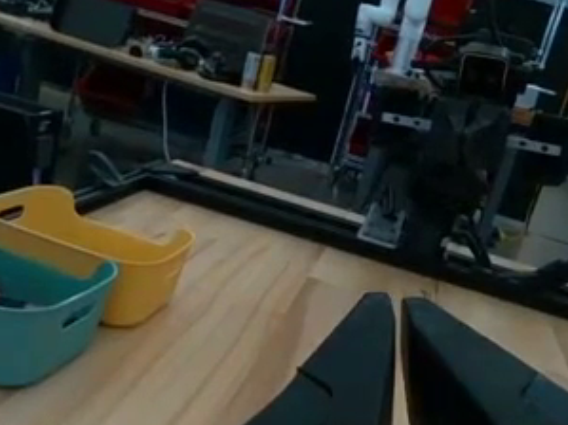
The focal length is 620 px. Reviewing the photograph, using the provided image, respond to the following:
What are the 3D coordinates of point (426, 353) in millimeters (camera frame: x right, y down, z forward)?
(20, 20, 83)

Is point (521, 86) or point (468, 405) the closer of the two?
point (468, 405)

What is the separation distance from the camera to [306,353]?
50.5cm

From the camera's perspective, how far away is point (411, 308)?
98mm

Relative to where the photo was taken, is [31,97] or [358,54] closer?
[358,54]

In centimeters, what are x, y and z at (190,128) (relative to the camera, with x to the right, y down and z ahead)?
(-46.5, -43.1, 319.3)

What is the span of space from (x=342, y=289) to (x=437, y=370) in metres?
0.579

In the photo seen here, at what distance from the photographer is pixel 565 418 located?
2.39 inches

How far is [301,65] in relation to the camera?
11.596 ft

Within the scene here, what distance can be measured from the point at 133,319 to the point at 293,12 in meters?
3.181

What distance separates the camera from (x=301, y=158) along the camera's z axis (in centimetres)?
368.2

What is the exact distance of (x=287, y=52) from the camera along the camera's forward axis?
3.538 meters

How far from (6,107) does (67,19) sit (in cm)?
71.4

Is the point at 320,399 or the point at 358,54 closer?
the point at 320,399

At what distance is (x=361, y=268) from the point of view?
723 mm

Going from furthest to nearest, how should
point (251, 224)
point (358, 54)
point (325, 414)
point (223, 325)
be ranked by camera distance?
point (358, 54), point (251, 224), point (223, 325), point (325, 414)

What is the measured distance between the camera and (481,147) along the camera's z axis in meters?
0.552

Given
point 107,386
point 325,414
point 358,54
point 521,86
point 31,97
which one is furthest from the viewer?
point 31,97

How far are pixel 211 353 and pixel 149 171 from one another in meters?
0.407

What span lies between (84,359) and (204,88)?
7.152 ft

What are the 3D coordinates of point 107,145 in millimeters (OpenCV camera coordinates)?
(-990, -382, 3585)

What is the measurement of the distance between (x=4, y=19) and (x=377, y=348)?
315.5cm

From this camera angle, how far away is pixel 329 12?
11.307 feet
